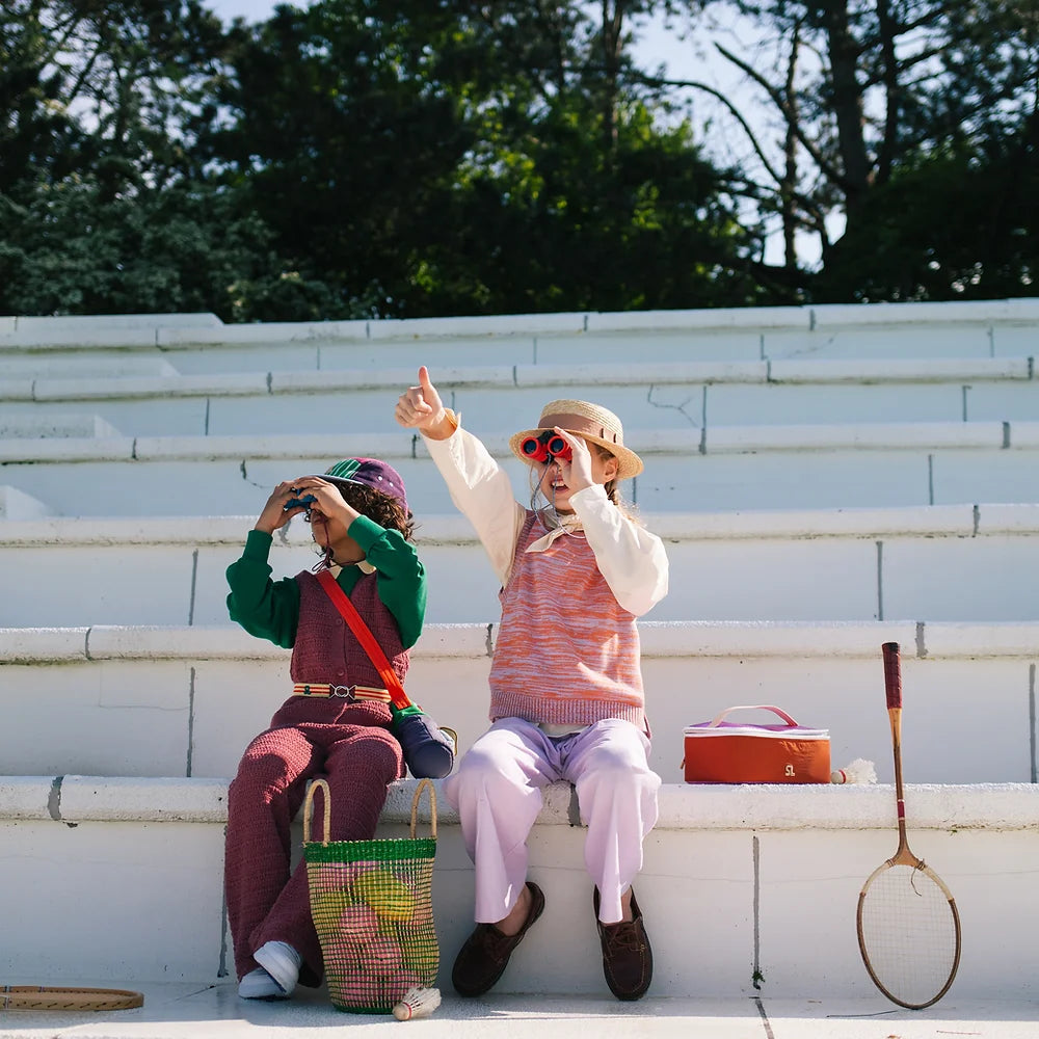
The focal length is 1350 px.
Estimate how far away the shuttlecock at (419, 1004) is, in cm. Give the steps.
Edge pixels: (392, 1008), (441, 1000)
True size: about 8.7 cm
Size in pixels = sqrt((441 - 392)^2 + (1008 - 1000)^2) = 50 px
Depth = focal length * true size / size in pixels = 1350 * 8.7 / 50 = 234.9 cm
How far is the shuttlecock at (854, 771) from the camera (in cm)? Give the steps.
Edge pixels: (831, 773), (876, 773)
True size: about 9.5 cm
Size in pixels = 876 - 831 = 45 px
Depth = focal length * true size / size in pixels = 1350 * 9.5 / 45 = 285.0 cm
